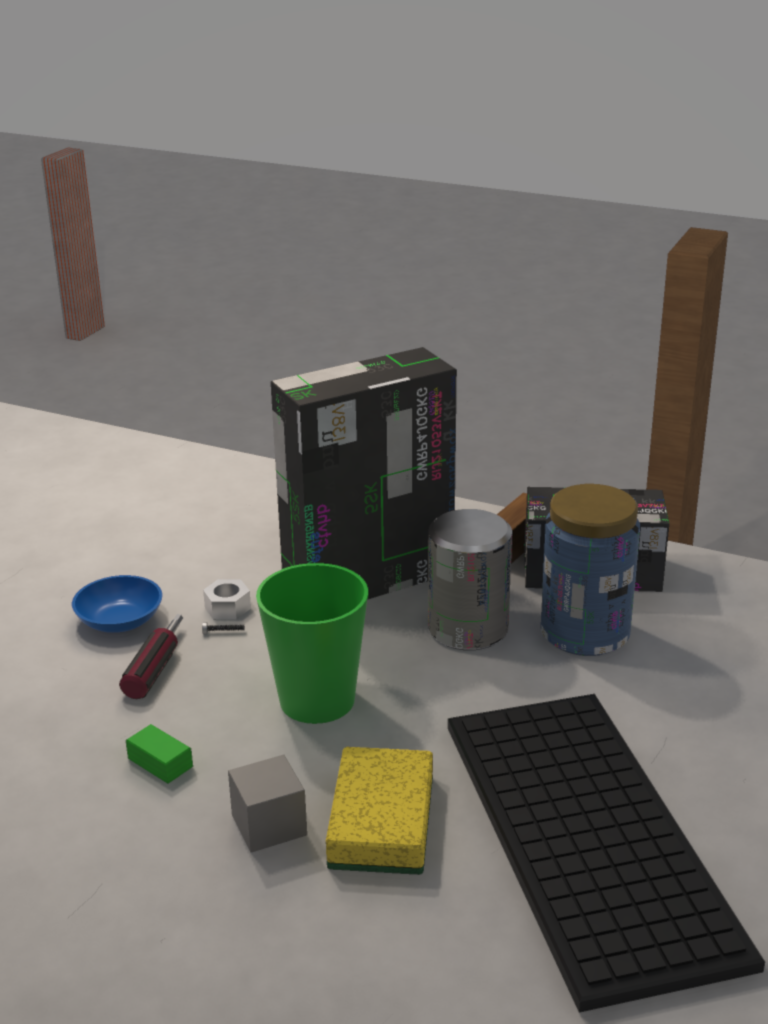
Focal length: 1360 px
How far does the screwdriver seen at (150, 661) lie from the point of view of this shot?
around 1.18 metres

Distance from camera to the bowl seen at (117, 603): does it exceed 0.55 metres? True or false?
true

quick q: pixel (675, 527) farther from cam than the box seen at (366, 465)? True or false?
true

